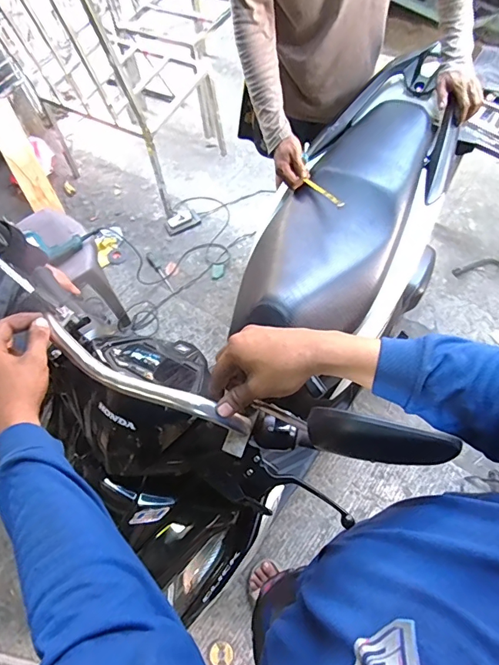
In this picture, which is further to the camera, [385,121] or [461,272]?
[461,272]

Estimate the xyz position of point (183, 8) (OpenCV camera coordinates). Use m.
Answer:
(-0.355, -1.745, 2.406)

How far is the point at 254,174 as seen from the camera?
223.8 centimetres

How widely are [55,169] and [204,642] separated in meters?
2.271

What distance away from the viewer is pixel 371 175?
42.35 inches

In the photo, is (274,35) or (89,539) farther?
(274,35)

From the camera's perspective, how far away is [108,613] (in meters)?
0.352

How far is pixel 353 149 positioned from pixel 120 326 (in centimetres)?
119.0

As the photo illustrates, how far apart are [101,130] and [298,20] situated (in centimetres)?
162.4

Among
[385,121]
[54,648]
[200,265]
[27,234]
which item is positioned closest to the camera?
[54,648]

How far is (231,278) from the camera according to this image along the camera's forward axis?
78.09 inches

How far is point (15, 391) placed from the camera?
465 millimetres

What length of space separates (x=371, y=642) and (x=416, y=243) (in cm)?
102.5

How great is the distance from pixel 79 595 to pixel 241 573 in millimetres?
1175

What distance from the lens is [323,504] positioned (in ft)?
4.860

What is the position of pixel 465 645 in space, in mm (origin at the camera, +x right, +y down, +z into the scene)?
(106, 154, 212)

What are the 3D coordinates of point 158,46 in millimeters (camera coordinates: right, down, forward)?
(-466, -1466, 2280)

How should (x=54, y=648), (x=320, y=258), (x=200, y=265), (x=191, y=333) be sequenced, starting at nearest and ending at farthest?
(x=54, y=648) → (x=320, y=258) → (x=191, y=333) → (x=200, y=265)

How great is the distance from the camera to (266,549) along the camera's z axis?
4.677 feet

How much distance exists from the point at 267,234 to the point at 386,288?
1.125 ft

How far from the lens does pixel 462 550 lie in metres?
0.281

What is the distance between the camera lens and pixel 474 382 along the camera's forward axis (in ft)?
1.251

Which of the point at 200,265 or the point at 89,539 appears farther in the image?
the point at 200,265
